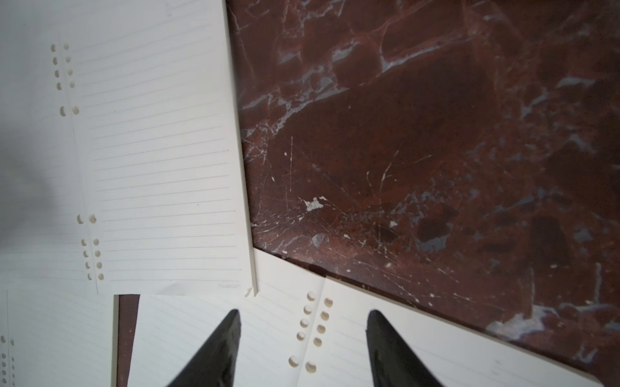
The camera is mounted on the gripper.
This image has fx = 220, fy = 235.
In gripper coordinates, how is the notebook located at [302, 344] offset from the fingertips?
Left by 0.1 in, then down by 2.7 in, then forward by 1.2 in

